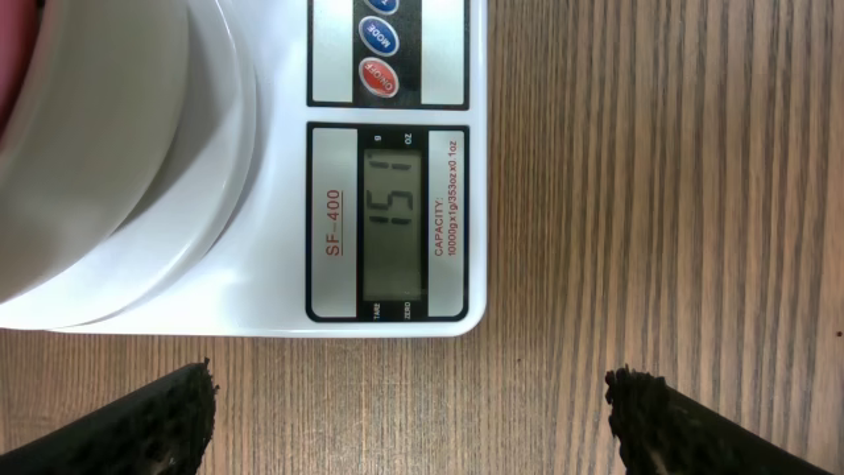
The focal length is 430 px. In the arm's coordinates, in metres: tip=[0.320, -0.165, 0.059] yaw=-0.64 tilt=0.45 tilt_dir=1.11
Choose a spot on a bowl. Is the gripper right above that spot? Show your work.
Bowl: at (86, 139)
Spot straight below the gripper: (434, 334)
Gap right in the image: about -0.053 m
Gap up in the image: about 0.050 m
Image right, in the arm's axes = (cos(yaw), sin(yaw)) = (cos(-0.64), sin(-0.64)) = (0.802, -0.597)
Image up, in the arm's axes = (-sin(yaw), cos(yaw)) = (0.597, 0.802)
Move = gap right * image right + gap up * image up = -0.053 * (0.802, -0.597) + 0.050 * (0.597, 0.802) = (-0.013, 0.072) m
Goal = tip + move = (0.320, -0.165) + (-0.013, 0.072) = (0.307, -0.093) m
Length of the move = sqrt((-0.013)^2 + 0.072^2) = 0.073 m
Lined up (within 0.02 m)? 0.073 >= 0.02, so no
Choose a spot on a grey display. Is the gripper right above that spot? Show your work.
Grey display: at (393, 203)
Spot straight below the gripper: (434, 334)
Gap right in the image: about -0.015 m
Gap up in the image: about 0.045 m
Image right, in the arm's axes = (cos(yaw), sin(yaw)) = (cos(-0.64), sin(-0.64)) = (0.802, -0.597)
Image up, in the arm's axes = (-sin(yaw), cos(yaw)) = (0.597, 0.802)
Move = gap right * image right + gap up * image up = -0.015 * (0.802, -0.597) + 0.045 * (0.597, 0.802) = (0.015, 0.045) m
Goal = tip + move = (0.320, -0.165) + (0.015, 0.045) = (0.335, -0.120) m
Length of the move = sqrt(0.015^2 + 0.045^2) = 0.047 m
Lined up (within 0.02 m)? 0.047 >= 0.02, so no
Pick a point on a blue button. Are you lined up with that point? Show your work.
Blue button: at (379, 37)
Spot straight below the gripper: (434, 334)
Gap right in the image: about -0.021 m
Gap up in the image: about 0.103 m
Image right, in the arm's axes = (cos(yaw), sin(yaw)) = (cos(-0.64), sin(-0.64)) = (0.802, -0.597)
Image up, in the arm's axes = (-sin(yaw), cos(yaw)) = (0.597, 0.802)
Move = gap right * image right + gap up * image up = -0.021 * (0.802, -0.597) + 0.103 * (0.597, 0.802) = (0.045, 0.095) m
Goal = tip + move = (0.320, -0.165) + (0.045, 0.095) = (0.365, -0.070) m
Length of the move = sqrt(0.045^2 + 0.095^2) = 0.105 m
Lined up (within 0.02 m)? 0.105 >= 0.02, so no
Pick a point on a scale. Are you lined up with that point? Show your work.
Scale: at (303, 231)
Spot straight below the gripper: (434, 334)
Gap right in the image: about -0.045 m
Gap up in the image: about 0.035 m
Image right, in the arm's axes = (cos(yaw), sin(yaw)) = (cos(-0.64), sin(-0.64)) = (0.802, -0.597)
Image up, in the arm's axes = (-sin(yaw), cos(yaw)) = (0.597, 0.802)
Move = gap right * image right + gap up * image up = -0.045 * (0.802, -0.597) + 0.035 * (0.597, 0.802) = (-0.015, 0.055) m
Goal = tip + move = (0.320, -0.165) + (-0.015, 0.055) = (0.305, -0.110) m
Length of the move = sqrt((-0.015)^2 + 0.055^2) = 0.057 m
Lined up (within 0.02 m)? 0.057 >= 0.02, so no
